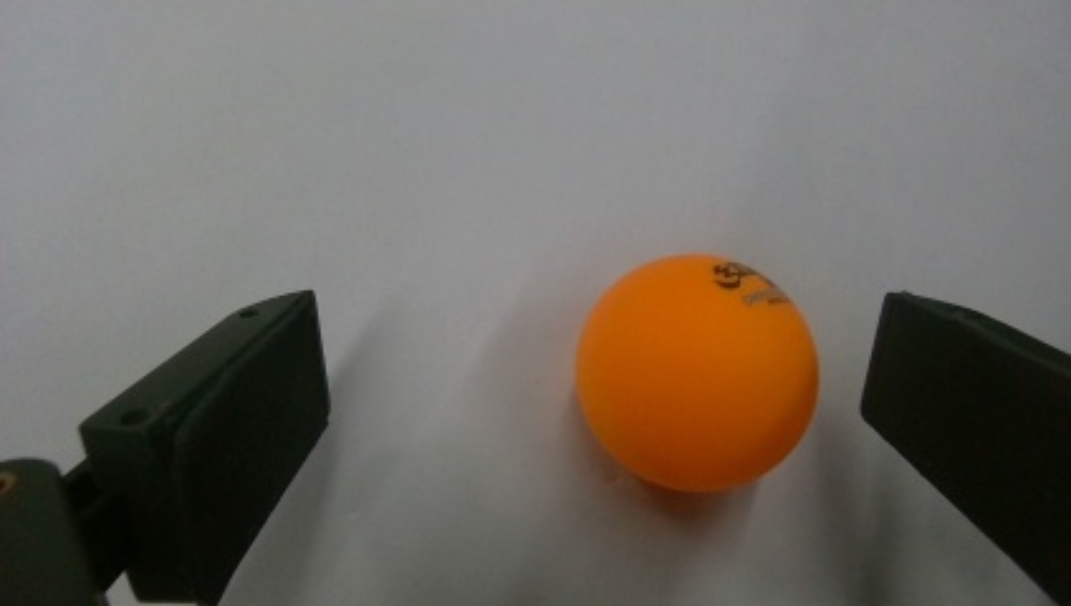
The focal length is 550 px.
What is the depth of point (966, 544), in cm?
10.9
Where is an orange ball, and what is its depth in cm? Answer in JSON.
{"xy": [698, 372], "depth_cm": 8.0}
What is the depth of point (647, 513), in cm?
10.3
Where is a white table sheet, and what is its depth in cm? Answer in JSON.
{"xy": [506, 152], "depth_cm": 13.5}
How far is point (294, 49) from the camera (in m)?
0.140
